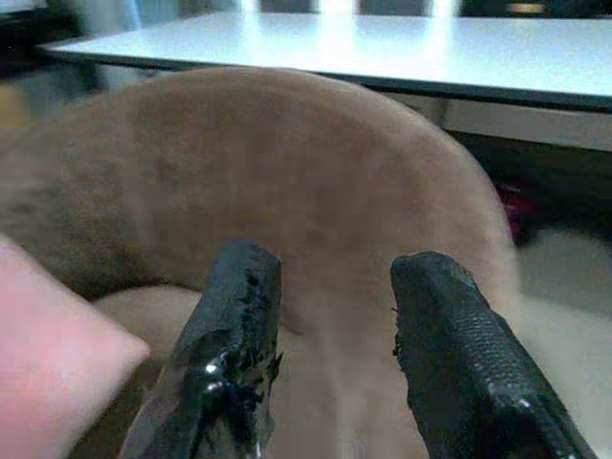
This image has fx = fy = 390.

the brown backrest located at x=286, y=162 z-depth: 0.56 m
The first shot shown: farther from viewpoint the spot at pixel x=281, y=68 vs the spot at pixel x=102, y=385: The spot at pixel x=281, y=68
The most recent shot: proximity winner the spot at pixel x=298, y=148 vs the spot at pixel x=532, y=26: The spot at pixel x=298, y=148
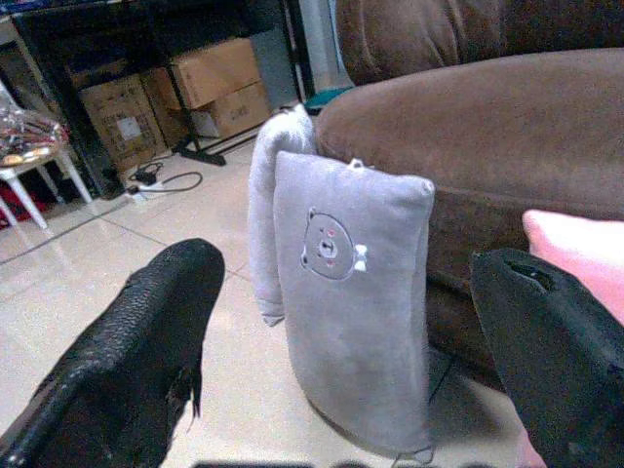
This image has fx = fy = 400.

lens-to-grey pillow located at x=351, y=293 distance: 0.45 m
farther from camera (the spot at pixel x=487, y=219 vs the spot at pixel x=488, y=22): The spot at pixel x=488, y=22
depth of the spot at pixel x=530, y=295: 0.07 m
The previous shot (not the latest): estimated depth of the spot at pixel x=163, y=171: 0.64 m
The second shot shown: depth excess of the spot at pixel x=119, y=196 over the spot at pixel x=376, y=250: 1.28 m
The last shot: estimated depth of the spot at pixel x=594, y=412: 0.06 m
